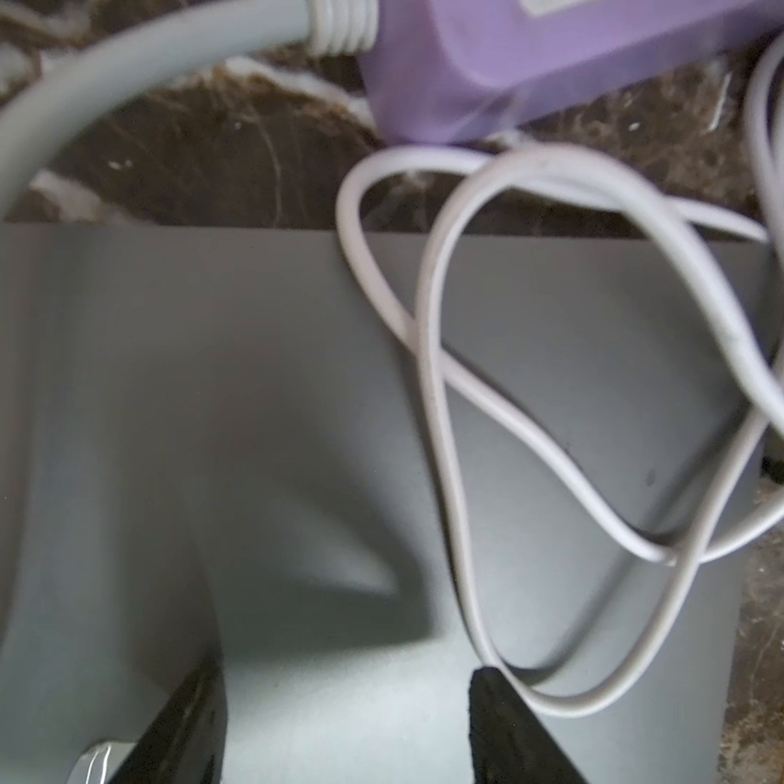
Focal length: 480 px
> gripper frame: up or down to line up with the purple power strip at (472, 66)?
Up.
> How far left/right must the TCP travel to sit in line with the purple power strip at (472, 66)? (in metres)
Right by 0.020 metres.
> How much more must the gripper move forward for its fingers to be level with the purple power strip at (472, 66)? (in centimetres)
~2.4 centimetres.
